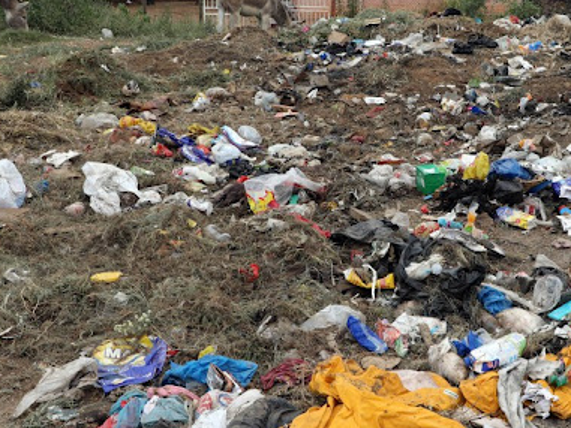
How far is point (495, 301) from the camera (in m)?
4.980
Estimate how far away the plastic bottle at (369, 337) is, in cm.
456.2
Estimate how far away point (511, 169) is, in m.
6.965
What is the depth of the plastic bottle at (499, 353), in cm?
430.1
